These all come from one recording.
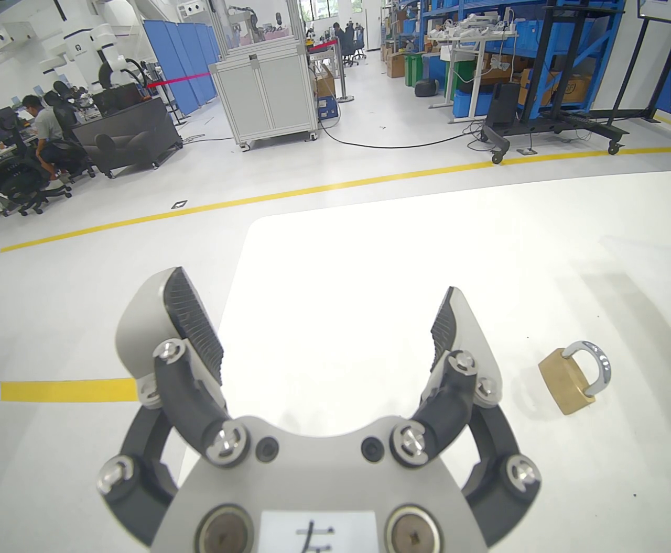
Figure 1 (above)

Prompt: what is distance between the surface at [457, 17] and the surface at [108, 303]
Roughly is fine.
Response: Roughly 5.3 m.

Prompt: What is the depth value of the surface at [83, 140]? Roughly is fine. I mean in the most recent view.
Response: About 2.9 m from the camera.

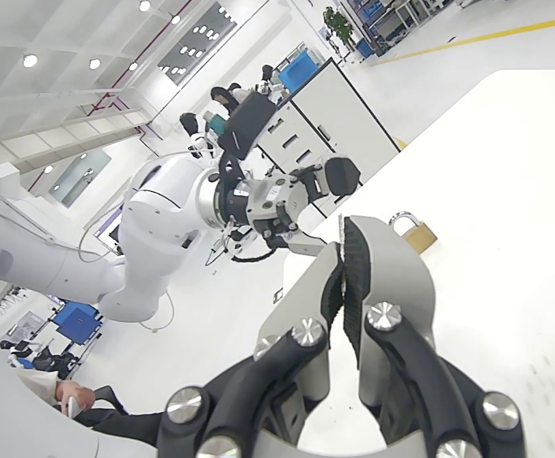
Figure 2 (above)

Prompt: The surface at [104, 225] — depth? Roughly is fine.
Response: I'd estimate 6.8 m.

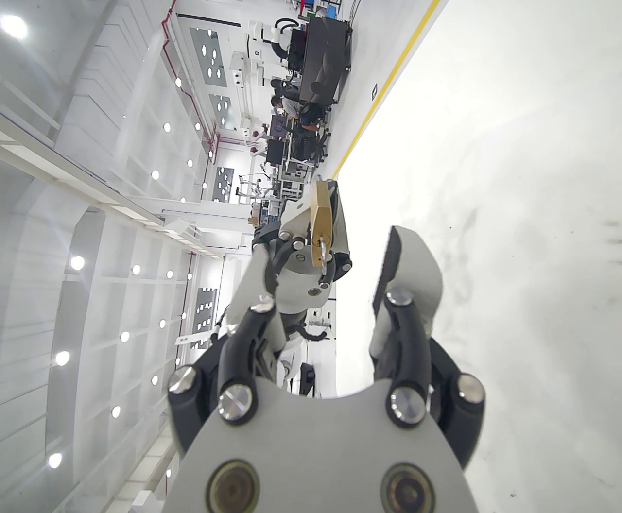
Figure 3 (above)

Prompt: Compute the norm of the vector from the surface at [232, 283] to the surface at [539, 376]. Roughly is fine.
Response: 7.2 m or so.

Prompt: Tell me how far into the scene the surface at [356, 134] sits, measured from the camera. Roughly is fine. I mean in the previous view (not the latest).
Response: It's about 2.1 m away.

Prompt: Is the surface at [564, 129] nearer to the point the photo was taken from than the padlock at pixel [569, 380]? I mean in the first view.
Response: No.

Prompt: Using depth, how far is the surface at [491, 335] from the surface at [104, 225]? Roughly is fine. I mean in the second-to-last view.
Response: Roughly 7.4 m in a straight line.

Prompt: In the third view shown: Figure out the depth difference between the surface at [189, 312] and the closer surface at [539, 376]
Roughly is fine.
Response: By about 6.4 m.

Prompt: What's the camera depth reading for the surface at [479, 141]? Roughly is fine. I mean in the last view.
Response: It's roughly 0.2 m from the lens.

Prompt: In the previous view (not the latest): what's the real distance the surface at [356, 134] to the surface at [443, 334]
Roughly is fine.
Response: ~2.0 m

